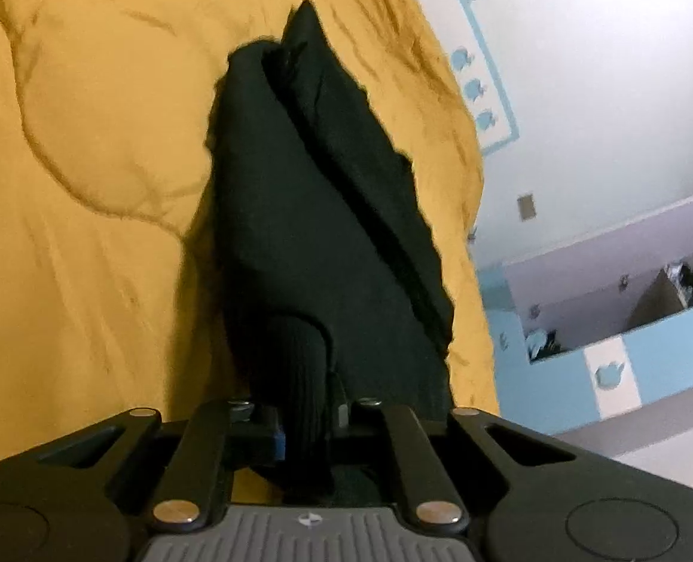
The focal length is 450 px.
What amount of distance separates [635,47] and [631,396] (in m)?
1.749

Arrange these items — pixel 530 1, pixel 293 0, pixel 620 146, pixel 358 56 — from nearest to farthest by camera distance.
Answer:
pixel 293 0
pixel 358 56
pixel 530 1
pixel 620 146

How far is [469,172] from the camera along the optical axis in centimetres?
192.8

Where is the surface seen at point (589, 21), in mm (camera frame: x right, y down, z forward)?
(1226, -1274, 1720)

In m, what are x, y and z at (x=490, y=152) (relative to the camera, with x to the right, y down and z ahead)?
(0.771, -0.681, 2.256)

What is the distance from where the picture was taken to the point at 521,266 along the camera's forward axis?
2.220 metres

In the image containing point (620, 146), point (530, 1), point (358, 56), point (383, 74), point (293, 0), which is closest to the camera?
point (293, 0)

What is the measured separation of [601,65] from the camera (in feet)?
6.069

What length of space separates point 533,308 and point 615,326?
0.640m

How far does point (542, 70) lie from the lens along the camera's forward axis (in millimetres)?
1928

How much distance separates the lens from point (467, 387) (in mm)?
711

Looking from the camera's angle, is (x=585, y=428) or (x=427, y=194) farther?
(x=585, y=428)

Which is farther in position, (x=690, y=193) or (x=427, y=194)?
(x=690, y=193)

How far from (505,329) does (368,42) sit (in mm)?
1755

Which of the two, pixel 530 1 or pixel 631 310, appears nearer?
pixel 530 1

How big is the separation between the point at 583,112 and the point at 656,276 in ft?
3.373

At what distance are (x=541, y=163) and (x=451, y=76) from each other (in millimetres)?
834

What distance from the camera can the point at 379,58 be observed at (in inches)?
51.95

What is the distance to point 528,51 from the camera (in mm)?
1873

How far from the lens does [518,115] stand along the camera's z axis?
210.2 centimetres

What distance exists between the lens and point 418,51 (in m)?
1.571

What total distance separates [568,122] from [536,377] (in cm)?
134.0

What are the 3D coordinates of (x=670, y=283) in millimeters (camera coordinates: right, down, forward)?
(1866, 10, 2096)
